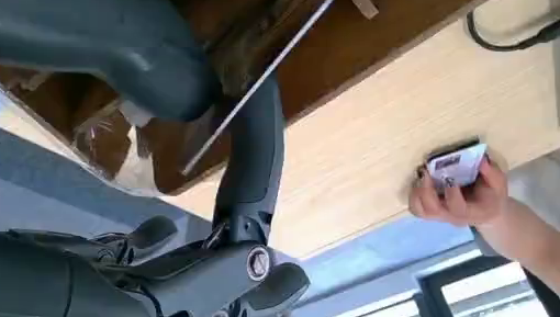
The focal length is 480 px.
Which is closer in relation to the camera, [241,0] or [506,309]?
[241,0]

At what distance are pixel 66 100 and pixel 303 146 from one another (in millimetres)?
276

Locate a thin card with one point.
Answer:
(255, 65)

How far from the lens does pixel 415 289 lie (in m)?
3.571

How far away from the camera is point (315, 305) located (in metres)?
3.770

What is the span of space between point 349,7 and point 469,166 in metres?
0.402

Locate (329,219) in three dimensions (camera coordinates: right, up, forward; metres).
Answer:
(0.057, -0.072, 0.572)

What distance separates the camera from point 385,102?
0.403m

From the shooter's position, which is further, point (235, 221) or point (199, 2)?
point (199, 2)

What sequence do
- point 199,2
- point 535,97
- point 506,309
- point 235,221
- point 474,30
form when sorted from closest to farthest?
1. point 235,221
2. point 199,2
3. point 474,30
4. point 535,97
5. point 506,309

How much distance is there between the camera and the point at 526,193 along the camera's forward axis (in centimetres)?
84.7

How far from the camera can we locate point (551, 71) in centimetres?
42.4

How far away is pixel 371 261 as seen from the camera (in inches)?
129.88

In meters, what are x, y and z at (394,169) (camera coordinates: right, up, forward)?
(0.115, -0.011, 0.505)

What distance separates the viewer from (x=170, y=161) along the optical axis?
178 millimetres

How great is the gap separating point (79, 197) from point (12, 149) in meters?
0.385

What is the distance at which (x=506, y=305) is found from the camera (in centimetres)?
352.2

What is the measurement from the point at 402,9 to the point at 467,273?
3685 mm
